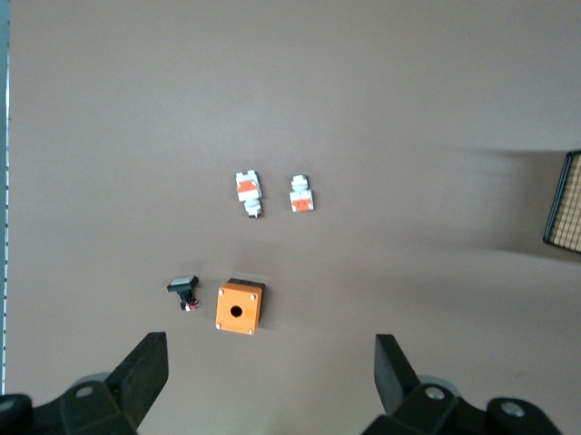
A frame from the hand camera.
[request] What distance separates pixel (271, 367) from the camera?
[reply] 69.8 cm
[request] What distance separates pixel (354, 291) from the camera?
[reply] 65.6 cm
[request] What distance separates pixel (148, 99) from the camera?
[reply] 65.9 cm
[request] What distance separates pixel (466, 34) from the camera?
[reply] 57.6 cm
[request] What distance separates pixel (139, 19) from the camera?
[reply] 64.1 cm
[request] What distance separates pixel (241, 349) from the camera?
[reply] 70.1 cm
